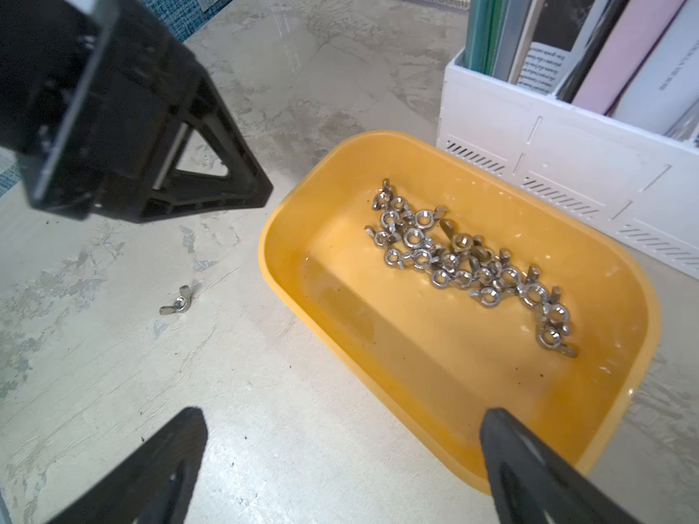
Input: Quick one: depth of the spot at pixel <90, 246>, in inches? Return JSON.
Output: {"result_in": 14}
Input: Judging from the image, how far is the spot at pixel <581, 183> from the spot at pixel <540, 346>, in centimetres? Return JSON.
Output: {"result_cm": 13}
